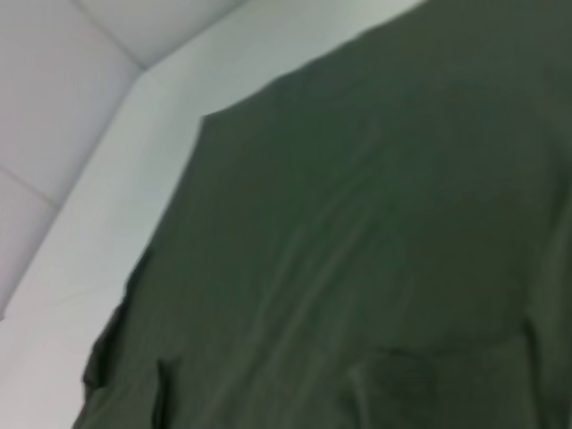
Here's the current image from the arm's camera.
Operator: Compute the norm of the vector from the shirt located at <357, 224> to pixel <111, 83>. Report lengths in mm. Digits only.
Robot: 900
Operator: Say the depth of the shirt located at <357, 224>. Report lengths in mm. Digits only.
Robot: 421
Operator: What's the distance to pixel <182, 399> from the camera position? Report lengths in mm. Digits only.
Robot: 431
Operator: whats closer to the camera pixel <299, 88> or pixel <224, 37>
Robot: pixel <299, 88>
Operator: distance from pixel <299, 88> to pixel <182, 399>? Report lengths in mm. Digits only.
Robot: 376
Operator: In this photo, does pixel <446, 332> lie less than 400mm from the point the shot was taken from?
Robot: Yes
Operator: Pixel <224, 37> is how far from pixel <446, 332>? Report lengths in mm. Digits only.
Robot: 781
